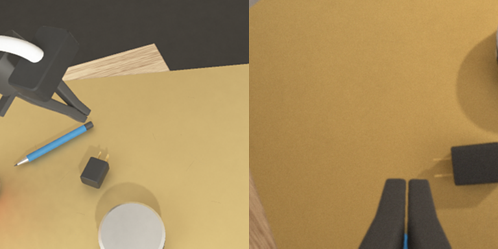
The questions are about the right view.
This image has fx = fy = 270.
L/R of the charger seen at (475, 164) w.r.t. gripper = Right.
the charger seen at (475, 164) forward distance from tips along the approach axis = 0.071 meters.
